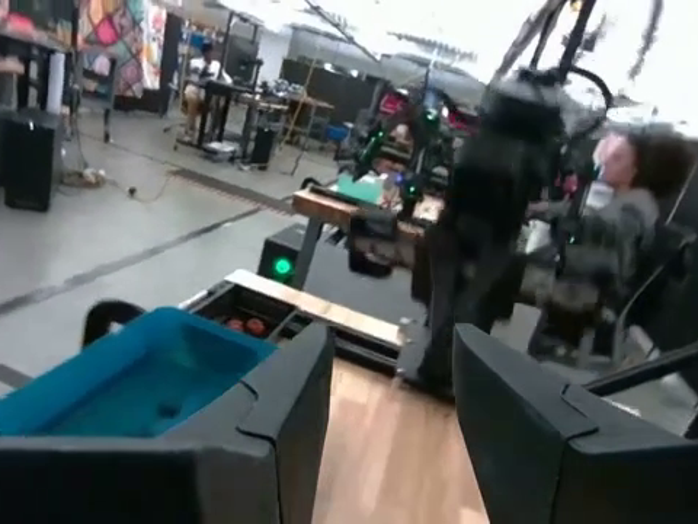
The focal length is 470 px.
### How far back from the lens is the surface at (351, 105) in centimetres? Reply in plain English.
From the look of it, the surface at (351, 105) is 521 cm from the camera.

### How far is the surface at (223, 90) from where the picture was taken in centimetres? Reply in plain English.
The camera's distance to the surface at (223, 90) comes out to 543 cm.

### Is the surface at (351, 288) or the surface at (211, 118) the nearer one? Reply in plain English.
Of the surface at (211, 118) and the surface at (351, 288), the one nearer the lens is the surface at (351, 288).

### Say the depth of the surface at (25, 248). I need it in centimetres. Reply in plain English.
The distance from the camera to the surface at (25, 248) is 261 cm.

### is the surface at (103, 166) closer than 1000 cm to the camera
yes

